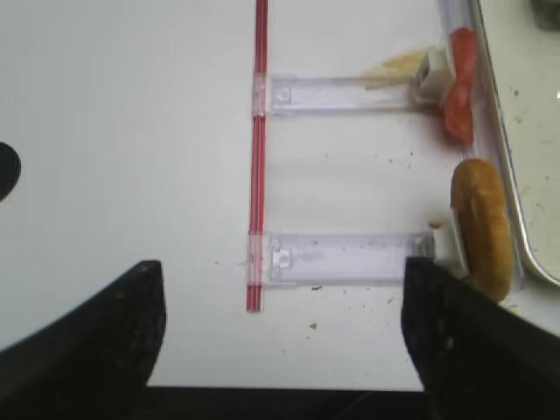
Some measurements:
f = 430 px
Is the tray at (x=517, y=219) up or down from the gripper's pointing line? Move down.
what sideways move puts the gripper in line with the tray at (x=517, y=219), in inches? 6.8 inches right, roughly.
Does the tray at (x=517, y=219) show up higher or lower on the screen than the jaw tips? The tray at (x=517, y=219) is higher in the photo.
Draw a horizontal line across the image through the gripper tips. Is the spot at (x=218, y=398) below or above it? The spot at (x=218, y=398) appears below the gripper tips in the image.
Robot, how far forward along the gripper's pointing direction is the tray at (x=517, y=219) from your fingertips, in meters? Approx. 0.179 meters.
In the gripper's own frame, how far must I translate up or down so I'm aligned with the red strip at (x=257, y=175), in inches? Move 1.7 inches down.
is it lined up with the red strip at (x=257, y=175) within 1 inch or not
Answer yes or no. No.
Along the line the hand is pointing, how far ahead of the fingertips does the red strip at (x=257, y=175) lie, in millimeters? Approx. 218 millimeters.
